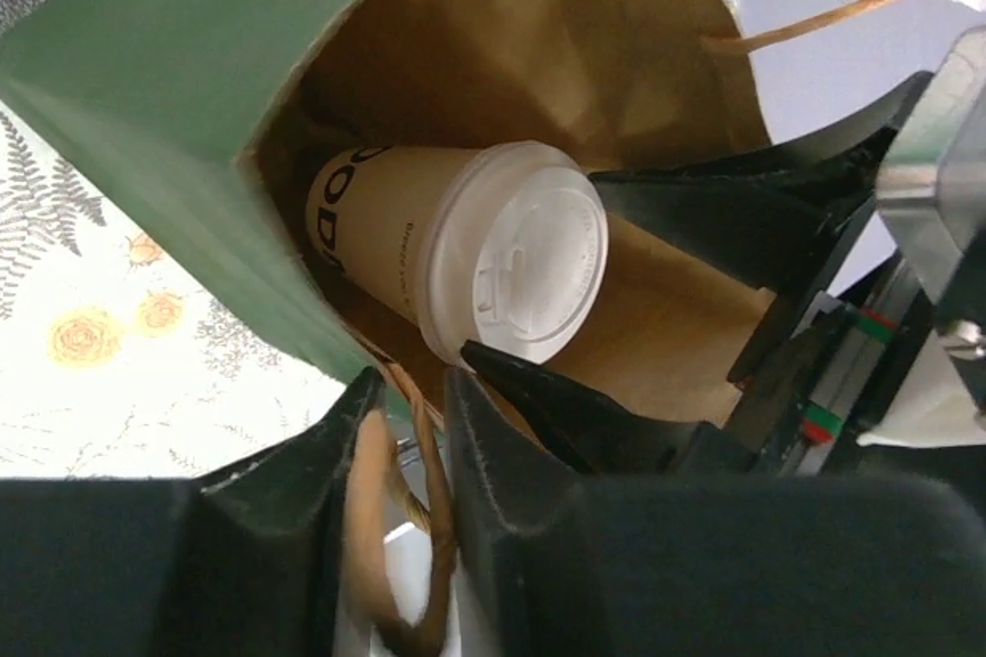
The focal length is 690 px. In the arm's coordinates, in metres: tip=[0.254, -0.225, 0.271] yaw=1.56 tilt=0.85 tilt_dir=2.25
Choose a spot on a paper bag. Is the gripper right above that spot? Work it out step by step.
Paper bag: at (516, 3)
Where the gripper would land: (73, 171)
Gap right in the picture ≈ 0.096 m
Gap up in the picture ≈ 0.075 m
Picture right, in the arm's axes = (cos(yaw), sin(yaw)) = (cos(1.56), sin(1.56)) = (0.011, 1.000)
Picture up, in the arm's axes = (-sin(yaw), cos(yaw)) = (-1.000, 0.011)
Move = gap right × picture right + gap up × picture up = 0.096 × (0.011, 1.000) + 0.075 × (-1.000, 0.011) = (-0.074, 0.097) m
Target = tip + move = (0.254, -0.225) + (-0.074, 0.097) = (0.180, -0.128) m
Length of the move = √((-0.074)² + 0.097²) = 0.122 m
Lined up (within 0.02 m)? 0.122 ≥ 0.02, so no
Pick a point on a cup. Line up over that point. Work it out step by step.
Cup: at (460, 230)
Where the gripper would land: (73, 171)
Gap right in the picture ≈ 0.071 m
Gap up in the picture ≈ 0.003 m
Picture right, in the arm's axes = (cos(yaw), sin(yaw)) = (cos(1.56), sin(1.56)) = (0.011, 1.000)
Picture up, in the arm's axes = (-sin(yaw), cos(yaw)) = (-1.000, 0.011)
Move = gap right × picture right + gap up × picture up = 0.071 × (0.011, 1.000) + 0.003 × (-1.000, 0.011) = (-0.002, 0.071) m
Target = tip + move = (0.254, -0.225) + (-0.002, 0.071) = (0.252, -0.154) m
Length of the move = √((-0.002)² + 0.071²) = 0.071 m
Lined up before moving (within 0.02 m)? 0.071 ≥ 0.02, so no
